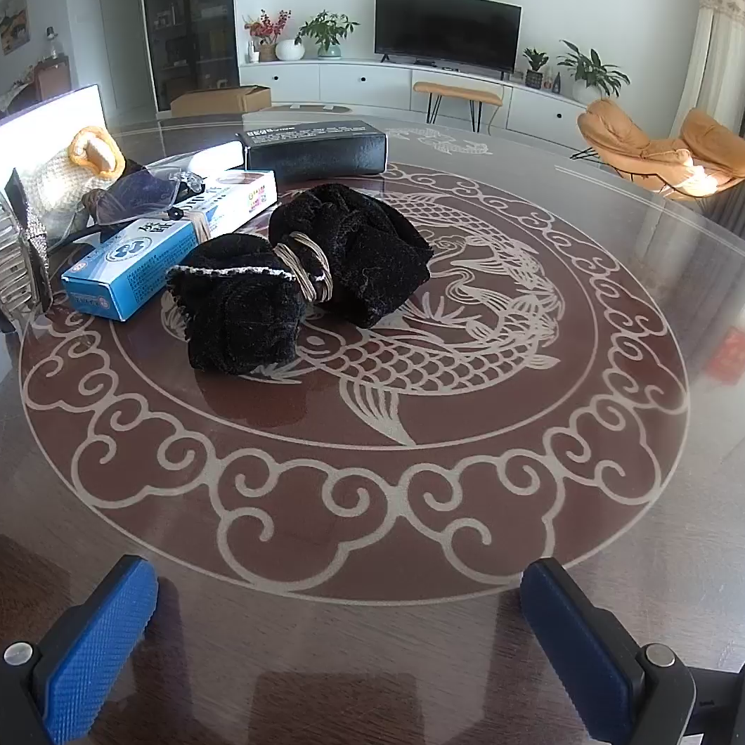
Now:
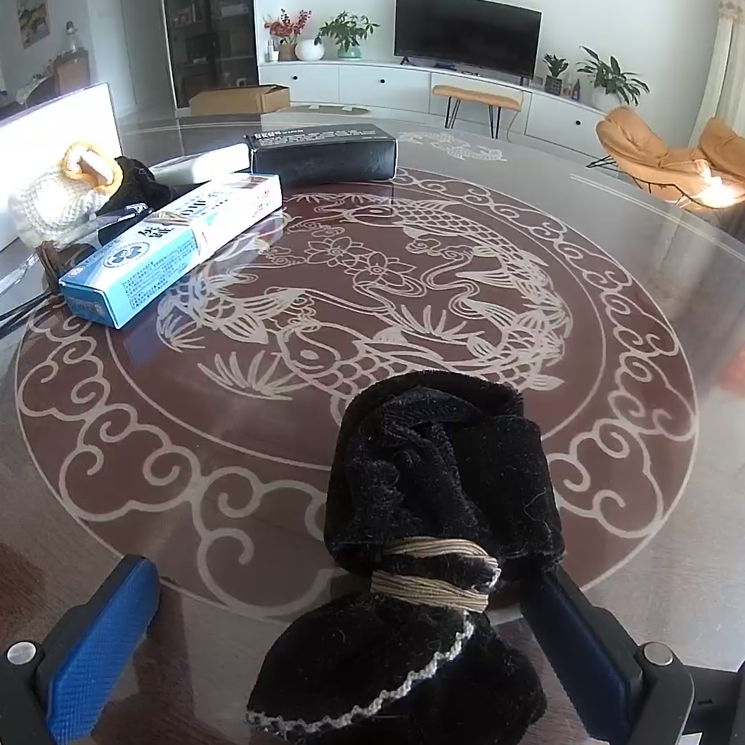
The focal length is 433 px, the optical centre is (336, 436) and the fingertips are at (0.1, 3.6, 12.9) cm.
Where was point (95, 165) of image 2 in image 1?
[101, 150]
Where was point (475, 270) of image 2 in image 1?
[469, 259]
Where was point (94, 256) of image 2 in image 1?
[96, 252]
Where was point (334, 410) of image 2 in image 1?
[343, 391]
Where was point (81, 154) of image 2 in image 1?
[88, 139]
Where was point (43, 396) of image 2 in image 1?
[49, 390]
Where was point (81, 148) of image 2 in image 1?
[89, 134]
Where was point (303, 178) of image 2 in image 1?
[296, 174]
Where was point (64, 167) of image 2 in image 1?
[71, 152]
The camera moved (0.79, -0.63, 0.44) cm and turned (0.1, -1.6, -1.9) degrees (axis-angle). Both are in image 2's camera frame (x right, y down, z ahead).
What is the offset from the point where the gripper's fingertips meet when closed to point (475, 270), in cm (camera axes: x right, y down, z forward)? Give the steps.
Same point in image 1: (469, 259)
Lens distortion: large, but it mostly cancels out here
Corrected for the turn = (469, 259) rotated by (-0.1, 1.6, 1.9) degrees = (488, 263)
Disparity in x = 488 - 475 = 13 px
Pixels from centre = 488 - 336 = 152 px
Depth = (focal length * move right - pixels from centre * move ahead) / disparity = (433 * 0.79 - 152 * 0.44) / 13 = (342.07 - 66.88) / 13 = 275.19 / 13 = 21.2 cm
Right of the camera: about 7.5 cm
Down from the camera: about -8.9 cm
From the fingertips = (right, down, depth) - fingertips = (7.5, -8.9, 21.2) - (0.1, 3.6, 12.9) = (7.4, -12.5, 8.3) cm
Between the fingers? no
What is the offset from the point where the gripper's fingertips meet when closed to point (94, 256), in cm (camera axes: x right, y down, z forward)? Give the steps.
Same point in image 1: (96, 252)
Lens distortion: large, but it mostly cancels out here
Corrected for the turn = (96, 252) rotated by (-0.1, 1.6, 1.9) degrees = (118, 248)
Disparity in x = 118 - 94 = 24 px
Pixels from centre = 118 - 336 = -218 px
Depth = (focal length * move right - pixels from centre * move ahead) / disparity = (433 * 0.79 - (-218) * 0.44) / 24 = (342.07 - (-95.92)) / 24 = 437.99 / 24 = 18.2 cm
Right of the camera: about -12.3 cm
Down from the camera: about -9.2 cm
From the fingertips = (right, down, depth) - fingertips = (-12.3, -9.2, 18.2) - (0.1, 3.6, 12.9) = (-12.4, -12.8, 5.3) cm
Between the fingers? no
